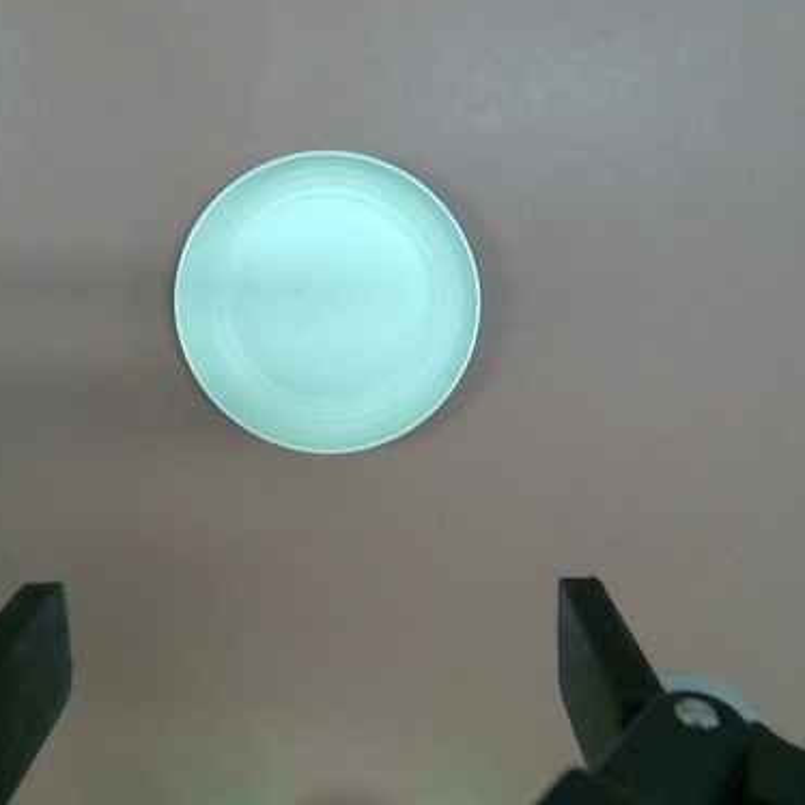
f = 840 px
Question: Could you tell me the width of the green plate? In cm, please. Round it.
Answer: approximately 22 centimeters

Question: Depth estimate for the green plate, please. In cm, please. Round it.
Answer: approximately 63 centimeters

